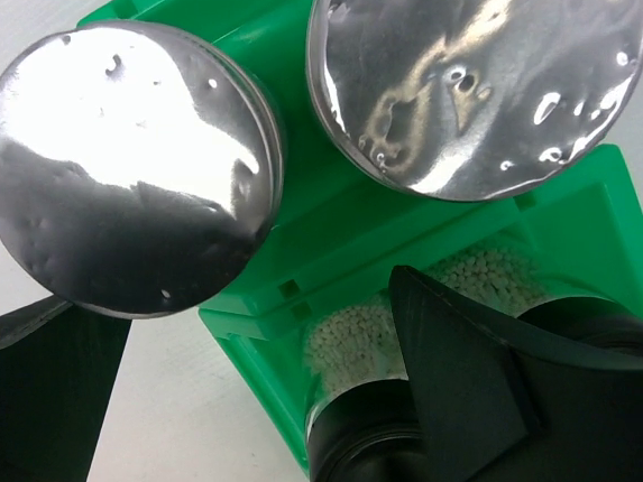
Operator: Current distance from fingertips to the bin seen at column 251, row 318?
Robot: 2.7 centimeters
